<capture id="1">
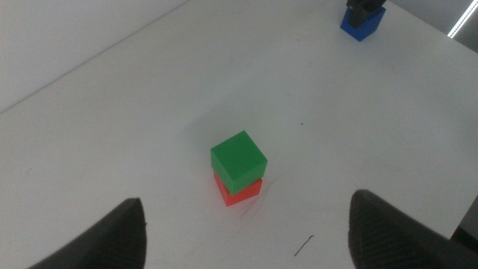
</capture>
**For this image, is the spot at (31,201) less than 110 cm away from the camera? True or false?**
true

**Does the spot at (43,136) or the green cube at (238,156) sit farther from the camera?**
the spot at (43,136)

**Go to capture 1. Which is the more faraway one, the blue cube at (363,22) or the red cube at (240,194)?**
the blue cube

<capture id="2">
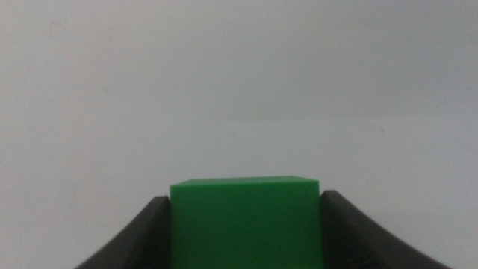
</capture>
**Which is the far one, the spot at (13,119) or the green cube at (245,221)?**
the spot at (13,119)

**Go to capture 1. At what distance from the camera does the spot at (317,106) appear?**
about 57.9 cm

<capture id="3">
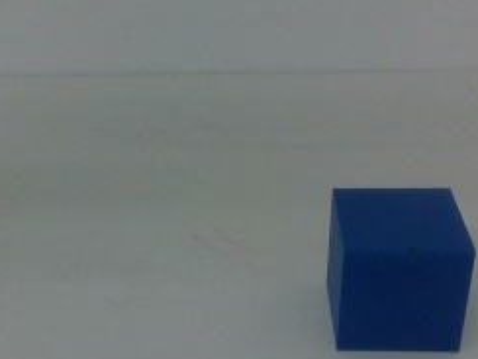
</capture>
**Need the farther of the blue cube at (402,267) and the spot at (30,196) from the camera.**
the spot at (30,196)

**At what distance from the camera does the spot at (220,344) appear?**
about 38.1 cm

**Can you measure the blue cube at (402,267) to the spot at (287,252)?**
about 9.7 cm

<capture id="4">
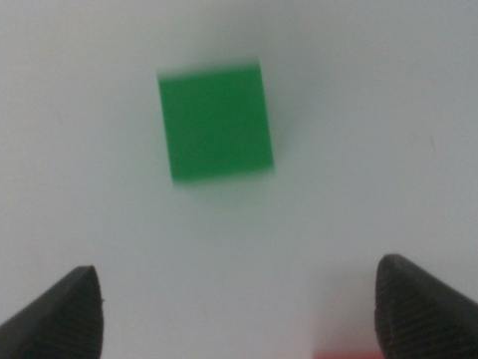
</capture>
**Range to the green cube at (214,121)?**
about 20.0 cm

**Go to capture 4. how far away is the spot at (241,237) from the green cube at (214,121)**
about 8.7 cm

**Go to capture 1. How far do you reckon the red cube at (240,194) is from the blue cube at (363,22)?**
about 39.1 cm

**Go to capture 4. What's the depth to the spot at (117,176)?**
about 26.1 cm

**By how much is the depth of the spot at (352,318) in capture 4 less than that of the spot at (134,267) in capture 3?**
16.7 cm

